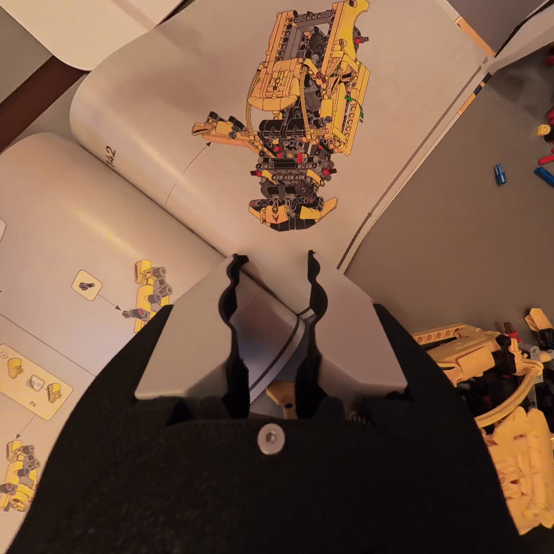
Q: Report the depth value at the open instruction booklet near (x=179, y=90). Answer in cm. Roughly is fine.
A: 14 cm.
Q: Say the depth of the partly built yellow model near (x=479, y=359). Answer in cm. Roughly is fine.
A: 15 cm.
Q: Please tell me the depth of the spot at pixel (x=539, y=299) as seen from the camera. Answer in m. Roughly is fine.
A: 0.20 m.
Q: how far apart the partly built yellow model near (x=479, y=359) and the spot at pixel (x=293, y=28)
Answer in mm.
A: 263 mm.
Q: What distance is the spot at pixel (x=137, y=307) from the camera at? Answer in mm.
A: 138 mm.
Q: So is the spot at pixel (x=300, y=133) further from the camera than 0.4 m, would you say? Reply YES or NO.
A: NO.
